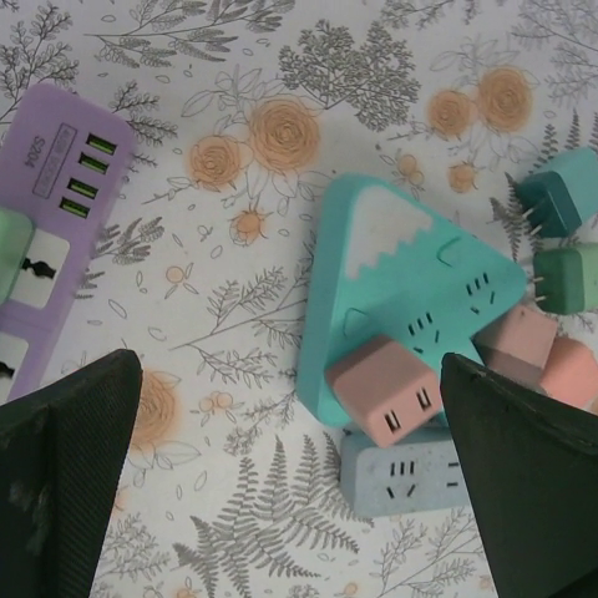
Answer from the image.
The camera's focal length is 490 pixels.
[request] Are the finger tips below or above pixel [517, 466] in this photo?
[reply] Above
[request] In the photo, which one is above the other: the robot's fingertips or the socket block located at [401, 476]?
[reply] The robot's fingertips
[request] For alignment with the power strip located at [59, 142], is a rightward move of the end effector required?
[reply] No
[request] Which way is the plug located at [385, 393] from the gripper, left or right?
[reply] right
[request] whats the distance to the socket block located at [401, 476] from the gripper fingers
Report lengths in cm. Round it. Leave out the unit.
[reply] 18
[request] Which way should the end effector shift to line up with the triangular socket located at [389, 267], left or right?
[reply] right
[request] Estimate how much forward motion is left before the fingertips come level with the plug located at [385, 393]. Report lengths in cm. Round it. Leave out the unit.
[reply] 3
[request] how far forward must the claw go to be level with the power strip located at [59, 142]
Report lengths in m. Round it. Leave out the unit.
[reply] 0.11
